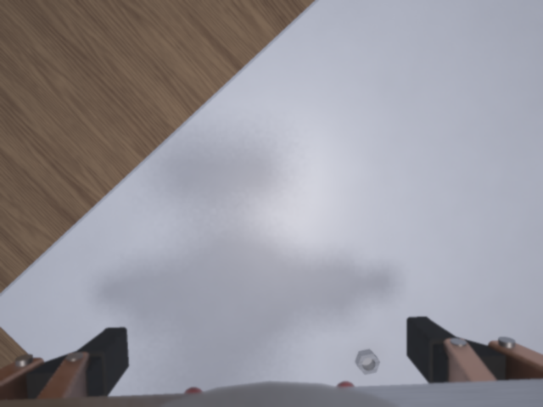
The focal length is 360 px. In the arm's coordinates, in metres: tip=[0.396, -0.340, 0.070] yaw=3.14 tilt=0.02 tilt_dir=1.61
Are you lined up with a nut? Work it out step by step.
Nut: pixel (371, 365)
Spot straight below the gripper: (266, 272)
Gap right in the image: about 0.065 m
Gap up in the image: about -0.063 m
Image right, in the arm's axes = (cos(yaw), sin(yaw)) = (cos(3.14), sin(3.14)) = (-1.000, 0.002)
Image up, in the arm's axes = (-sin(yaw), cos(yaw)) = (-0.002, -1.000)
Move = gap right * image right + gap up * image up = 0.065 * (-1.000, 0.002) + (-0.063) * (-0.002, -1.000) = (-0.065, 0.063) m
Goal = tip + move = (0.396, -0.340) + (-0.065, 0.063) = (0.331, -0.277) m
Distance to move = sqrt((-0.065)^2 + 0.063^2) = 0.091 m
Lined up (within 0.02 m)? 0.091 >= 0.02, so no
